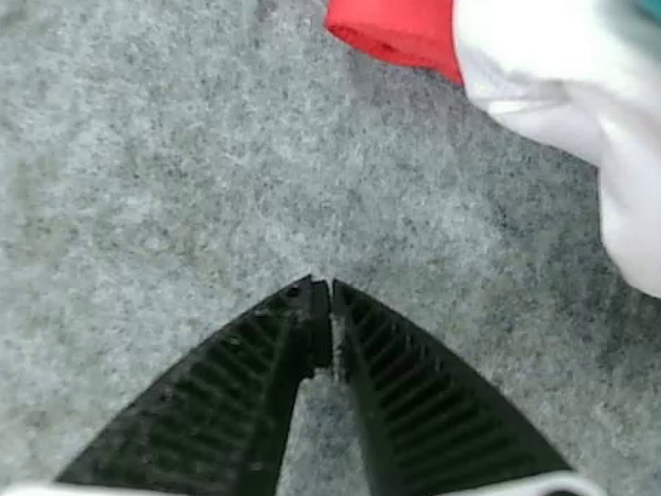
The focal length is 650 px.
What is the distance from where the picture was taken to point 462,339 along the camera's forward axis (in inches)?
5.38

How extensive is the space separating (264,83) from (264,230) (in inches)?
1.20

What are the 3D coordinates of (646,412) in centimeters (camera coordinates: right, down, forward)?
(6.8, 3.6, 13.9)

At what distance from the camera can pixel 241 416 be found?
9.5cm

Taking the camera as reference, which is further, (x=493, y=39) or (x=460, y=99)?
(x=460, y=99)

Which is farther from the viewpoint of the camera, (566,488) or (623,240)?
(623,240)

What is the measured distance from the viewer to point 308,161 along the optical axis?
0.442 feet

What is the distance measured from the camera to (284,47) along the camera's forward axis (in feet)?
0.441

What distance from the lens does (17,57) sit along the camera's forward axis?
0.131 m

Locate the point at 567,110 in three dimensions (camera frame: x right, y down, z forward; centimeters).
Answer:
(3.5, -2.0, 9.4)

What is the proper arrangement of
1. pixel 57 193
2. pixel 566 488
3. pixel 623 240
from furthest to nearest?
pixel 57 193
pixel 623 240
pixel 566 488

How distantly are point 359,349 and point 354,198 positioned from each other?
0.037 metres

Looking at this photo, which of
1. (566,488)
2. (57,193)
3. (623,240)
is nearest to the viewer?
(566,488)

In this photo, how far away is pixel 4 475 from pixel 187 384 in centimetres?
5.5

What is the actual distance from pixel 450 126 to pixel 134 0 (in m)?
0.070

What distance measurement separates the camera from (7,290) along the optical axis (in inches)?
5.18

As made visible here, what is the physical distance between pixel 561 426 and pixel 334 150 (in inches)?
3.00

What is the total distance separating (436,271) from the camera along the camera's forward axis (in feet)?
0.447

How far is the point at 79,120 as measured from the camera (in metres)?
0.132

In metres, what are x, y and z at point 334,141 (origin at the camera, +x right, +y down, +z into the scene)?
(0.001, -0.022, 0.135)

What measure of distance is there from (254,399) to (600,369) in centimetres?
8.0

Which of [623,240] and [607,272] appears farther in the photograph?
[607,272]

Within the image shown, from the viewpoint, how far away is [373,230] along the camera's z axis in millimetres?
136
